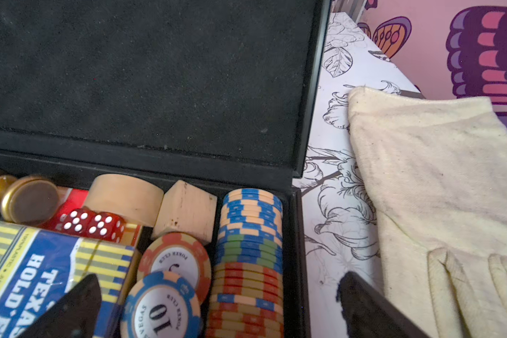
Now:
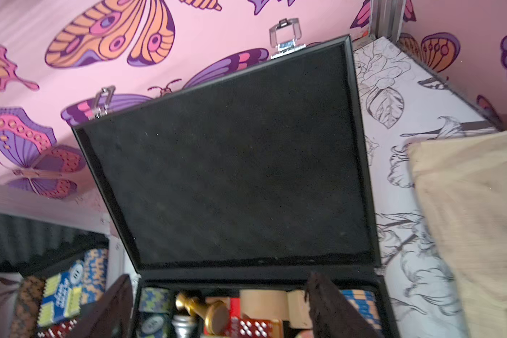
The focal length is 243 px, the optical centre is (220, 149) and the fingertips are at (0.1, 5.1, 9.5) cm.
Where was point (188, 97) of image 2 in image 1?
out of view
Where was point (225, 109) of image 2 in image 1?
out of view
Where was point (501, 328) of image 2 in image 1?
[420, 272]
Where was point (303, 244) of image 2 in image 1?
[209, 136]
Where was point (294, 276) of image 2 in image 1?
[183, 170]
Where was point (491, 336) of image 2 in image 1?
[408, 279]
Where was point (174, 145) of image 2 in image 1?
out of view
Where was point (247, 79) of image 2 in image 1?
out of view
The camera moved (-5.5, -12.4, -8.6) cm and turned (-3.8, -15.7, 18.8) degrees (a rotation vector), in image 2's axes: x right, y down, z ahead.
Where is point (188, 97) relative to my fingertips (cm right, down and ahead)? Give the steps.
In image 1: out of view, so can't triangulate
Estimated depth ≈ 24.3 cm
Right of the camera ≈ -3.2 cm
Down from the camera ≈ -4.9 cm
Offset = (right, down, depth) - fingertips = (-3.2, -4.9, 24.3) - (0.1, 5.1, 9.5) = (-3.3, -10.0, 14.8) cm
If I closed now, would that point be between the fingertips? no
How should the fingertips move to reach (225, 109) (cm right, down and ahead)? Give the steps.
In image 1: out of view, so can't triangulate
Estimated depth ≈ 23.7 cm
Right of the camera ≈ 0.6 cm
Down from the camera ≈ -3.6 cm
Offset = (right, down, depth) - fingertips = (0.6, -3.6, 23.7) - (0.1, 5.1, 9.5) = (0.5, -8.7, 14.2) cm
If I closed now, would that point be between the fingertips? no
